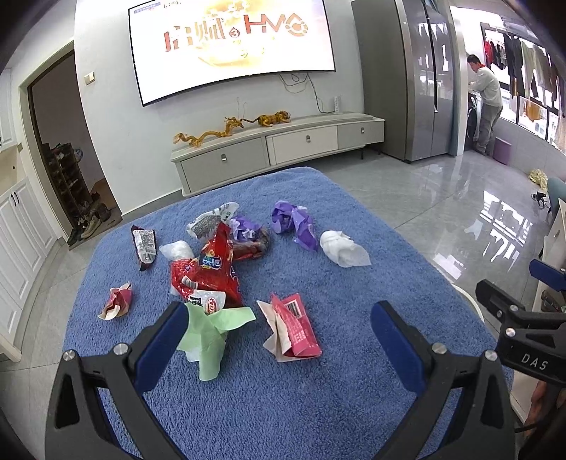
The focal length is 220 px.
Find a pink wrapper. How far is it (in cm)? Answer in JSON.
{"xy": [295, 327], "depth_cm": 17.6}
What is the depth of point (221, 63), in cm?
105.6
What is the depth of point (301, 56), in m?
1.225
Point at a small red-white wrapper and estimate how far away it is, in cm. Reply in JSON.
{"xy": [116, 300], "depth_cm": 22.9}
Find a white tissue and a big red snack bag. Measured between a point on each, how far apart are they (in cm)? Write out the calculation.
White tissue: pixel (341, 247), depth ≈ 23.4 cm
Big red snack bag: pixel (212, 268), depth ≈ 22.2 cm
Difference across the image ≈ 14.2 cm
Depth difference = 23.4 - 22.2 = 1.2 cm
Total distance = sqrt(difference across the image^2 + depth difference^2) = sqrt(14.2^2 + 1.2^2) = 14.3 cm
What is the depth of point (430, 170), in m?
1.530
